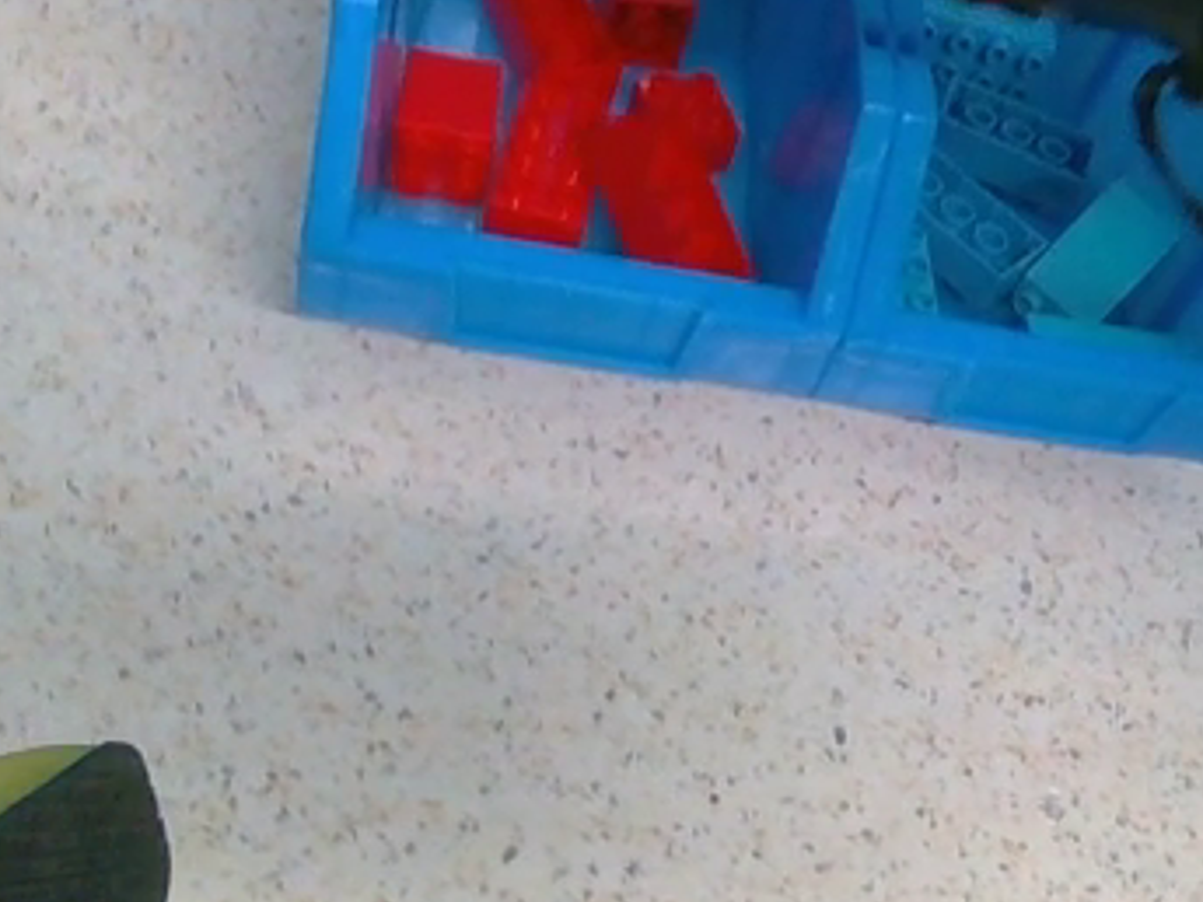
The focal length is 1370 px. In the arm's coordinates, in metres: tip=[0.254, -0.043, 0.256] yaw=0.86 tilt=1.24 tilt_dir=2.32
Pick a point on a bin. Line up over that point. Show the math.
Bin: pixel (582, 326)
Spot straight below the gripper: below the picture
Error right in the picture ≈ -0.002 m
Error up in the picture ≈ 0.225 m
Picture right, in the arm's axes = (cos(yaw), sin(yaw)) = (cos(0.86), sin(0.86)) = (0.652, 0.758)
Picture up, in the arm's axes = (-sin(yaw), cos(yaw)) = (-0.758, 0.652)
Move = error right × picture right + error up × picture up = -0.002 × (0.652, 0.758) + 0.225 × (-0.758, 0.652) = (-0.172, 0.145) m
New position = tip + move = (0.254, -0.043) + (-0.172, 0.145) = (0.082, 0.102) m
Distance to move = √((-0.172)² + 0.145²) = 0.225 m
Lined up before the move (within 0.02 m)? 0.225 ≥ 0.02, so no
